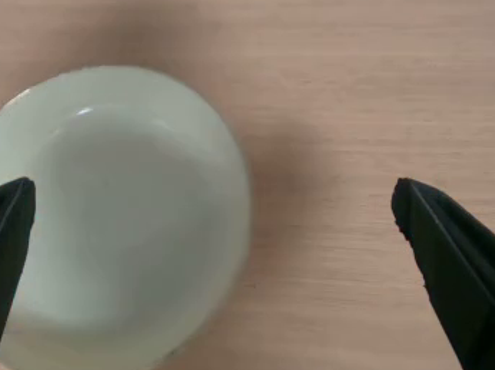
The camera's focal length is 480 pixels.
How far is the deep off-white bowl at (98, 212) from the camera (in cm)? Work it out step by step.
Actual size ≈ 14.9 cm
Edge pixels: (37, 85), (167, 355)
Size in pixels = √((167 − 37)² + (355 − 85)²) = 300 px
Depth = focal length × actual size ÷ size in pixels = 480 × 14.9 ÷ 300 = 23.8 cm
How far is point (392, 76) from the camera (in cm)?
24.6
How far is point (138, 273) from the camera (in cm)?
22.6
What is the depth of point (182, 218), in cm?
23.3
